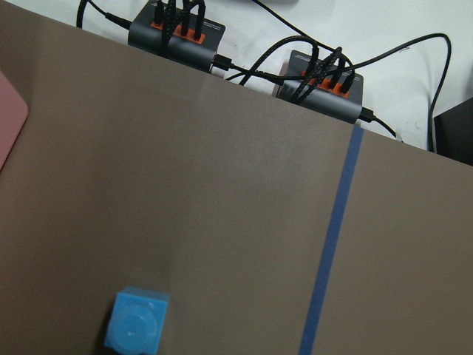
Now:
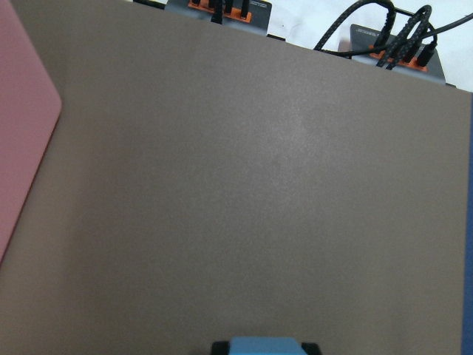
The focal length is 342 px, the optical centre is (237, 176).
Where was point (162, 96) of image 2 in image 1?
[106, 110]
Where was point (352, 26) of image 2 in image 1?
[293, 52]
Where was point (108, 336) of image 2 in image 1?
[48, 281]
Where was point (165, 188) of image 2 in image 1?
[101, 180]
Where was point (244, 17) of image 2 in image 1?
[198, 38]
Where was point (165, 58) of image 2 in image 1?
[112, 80]
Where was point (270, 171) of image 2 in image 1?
[183, 174]
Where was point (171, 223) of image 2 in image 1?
[102, 206]
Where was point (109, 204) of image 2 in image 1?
[57, 189]
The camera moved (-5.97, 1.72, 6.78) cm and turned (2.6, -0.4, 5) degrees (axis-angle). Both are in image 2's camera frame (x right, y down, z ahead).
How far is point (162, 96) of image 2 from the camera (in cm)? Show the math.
Match in image 1: (106, 110)
Lens distortion: small
With the camera's turn undone = (106, 110) rotated by (-2.6, 0.4, -5) degrees = (105, 138)
Parallax in x = 105 - 162 = -57 px
Pixels from centre = 105 - 237 = -132 px
Depth = (focal length × move right - pixels from centre × move ahead) / parallax = (342 × (-5.97) - (-132) × 6.78) / (-57) = (-2041.74 - (-894.96)) / (-57) = -1146.78 / (-57) = 20.1 cm
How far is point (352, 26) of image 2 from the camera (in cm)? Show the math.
Match in image 1: (293, 52)
Lens distortion: small
With the camera's turn undone = (293, 52) rotated by (-2.6, 0.4, -5) degrees = (284, 65)
Parallax in x = 284 - 352 = -68 px
Pixels from centre = 284 - 237 = 47 px
Depth = (focal length × move right - pixels from centre × move ahead) / parallax = (342 × (-5.97) - 47 × 6.78) / (-68) = (-2041.74 - 318.66) / (-68) = -2360.4 / (-68) = 34.7 cm
